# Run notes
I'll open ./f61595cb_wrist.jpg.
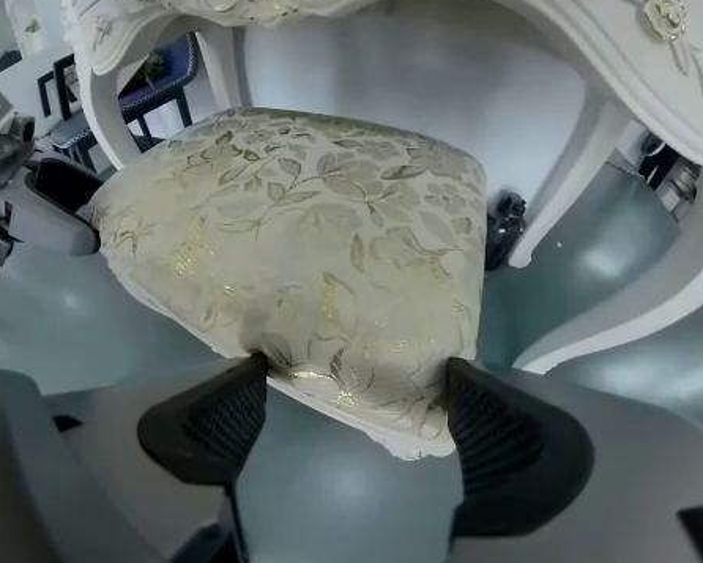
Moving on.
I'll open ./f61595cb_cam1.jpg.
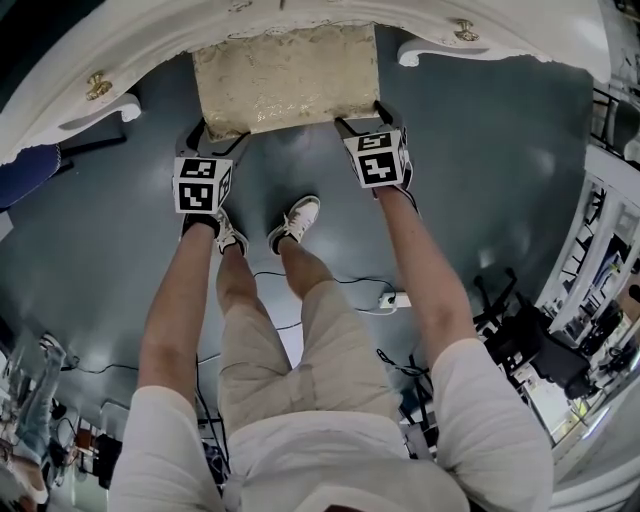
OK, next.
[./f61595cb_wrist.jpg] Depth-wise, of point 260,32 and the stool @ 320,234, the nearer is the stool @ 320,234.
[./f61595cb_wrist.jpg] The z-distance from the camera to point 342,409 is 84 mm.
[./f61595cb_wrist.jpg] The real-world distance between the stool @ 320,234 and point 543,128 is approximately 594 mm.
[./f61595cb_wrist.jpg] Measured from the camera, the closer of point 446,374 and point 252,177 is point 446,374.
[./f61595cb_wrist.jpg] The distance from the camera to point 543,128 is 367 mm.
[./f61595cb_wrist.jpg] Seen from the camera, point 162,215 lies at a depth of 112 mm.
